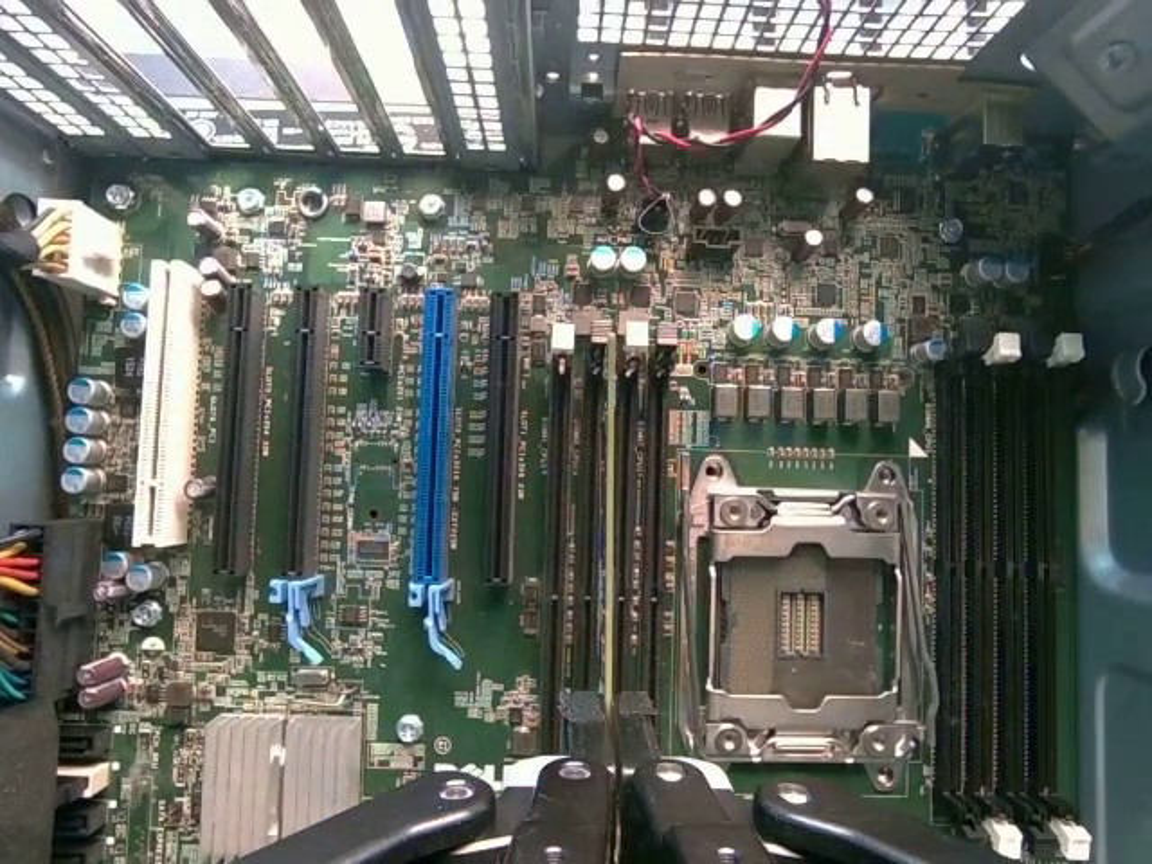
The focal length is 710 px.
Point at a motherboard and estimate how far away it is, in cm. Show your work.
Location: (378, 542)
Opposite edges: (81, 514), (1069, 488)
Size in pixels = √((1069 - 81)² + (514 - 488)²) = 988 px
Actual size ≈ 31.5 cm
Distance from the camera = focal length × actual size / size in pixels = 710 × 31.5 / 988 = 22.6 cm
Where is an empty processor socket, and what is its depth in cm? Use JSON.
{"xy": [803, 611], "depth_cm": 22.4}
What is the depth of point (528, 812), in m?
0.09
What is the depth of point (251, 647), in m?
0.22
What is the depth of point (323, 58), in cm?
17.4
